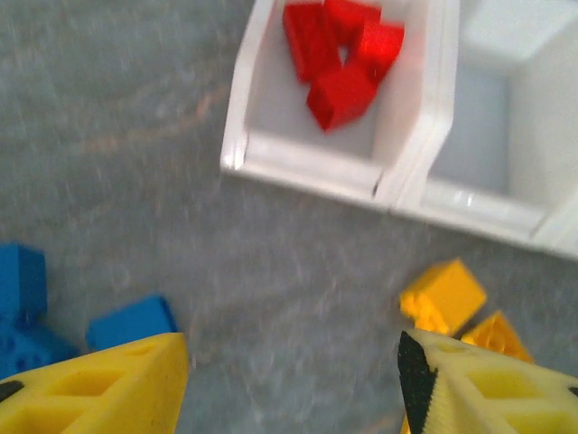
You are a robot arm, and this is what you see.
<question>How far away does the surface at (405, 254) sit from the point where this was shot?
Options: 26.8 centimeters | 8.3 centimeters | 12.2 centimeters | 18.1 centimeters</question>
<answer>26.8 centimeters</answer>
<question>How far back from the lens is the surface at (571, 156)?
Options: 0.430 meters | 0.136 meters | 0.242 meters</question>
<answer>0.242 meters</answer>
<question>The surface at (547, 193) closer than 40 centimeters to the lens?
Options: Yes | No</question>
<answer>Yes</answer>
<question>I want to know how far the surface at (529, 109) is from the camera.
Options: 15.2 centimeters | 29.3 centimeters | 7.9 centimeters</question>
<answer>29.3 centimeters</answer>
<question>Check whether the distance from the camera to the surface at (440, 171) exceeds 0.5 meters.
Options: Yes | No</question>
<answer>No</answer>
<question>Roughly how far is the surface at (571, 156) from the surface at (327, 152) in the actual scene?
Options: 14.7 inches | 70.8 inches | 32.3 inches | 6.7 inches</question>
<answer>6.7 inches</answer>
